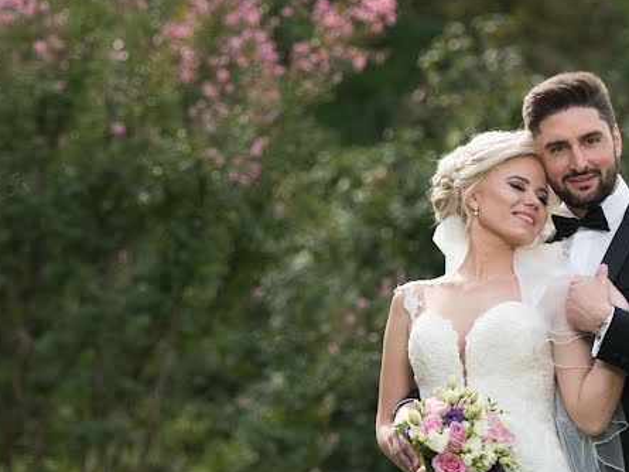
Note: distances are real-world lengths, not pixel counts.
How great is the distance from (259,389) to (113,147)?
2422 millimetres

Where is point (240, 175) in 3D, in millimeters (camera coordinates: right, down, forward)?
(-368, -301, 8453)

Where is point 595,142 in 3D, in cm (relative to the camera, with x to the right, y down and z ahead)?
(78, -26, 472)

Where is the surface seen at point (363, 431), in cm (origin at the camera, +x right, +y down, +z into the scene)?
(35, 139, 1204)

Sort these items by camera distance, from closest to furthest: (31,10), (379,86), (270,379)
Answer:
(31,10)
(270,379)
(379,86)

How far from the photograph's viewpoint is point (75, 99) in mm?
8433

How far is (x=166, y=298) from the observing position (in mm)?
8697

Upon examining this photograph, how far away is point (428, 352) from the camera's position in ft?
16.1

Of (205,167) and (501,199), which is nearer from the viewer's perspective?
(501,199)

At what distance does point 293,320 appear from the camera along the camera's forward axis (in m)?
10.6

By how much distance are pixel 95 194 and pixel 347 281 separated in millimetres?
3271

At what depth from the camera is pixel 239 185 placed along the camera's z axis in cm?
847

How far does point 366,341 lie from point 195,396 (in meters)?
1.39

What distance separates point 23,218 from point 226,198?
1.02 metres

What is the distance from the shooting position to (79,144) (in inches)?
334

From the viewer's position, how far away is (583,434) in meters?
4.65

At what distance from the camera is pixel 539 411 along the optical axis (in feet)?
15.8

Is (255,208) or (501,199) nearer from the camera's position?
(501,199)

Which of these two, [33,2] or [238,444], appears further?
[238,444]

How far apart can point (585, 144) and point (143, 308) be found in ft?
14.3

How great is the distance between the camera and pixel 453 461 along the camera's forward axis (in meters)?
4.41

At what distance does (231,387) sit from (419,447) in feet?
26.1

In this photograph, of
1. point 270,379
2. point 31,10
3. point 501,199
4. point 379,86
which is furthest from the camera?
point 379,86
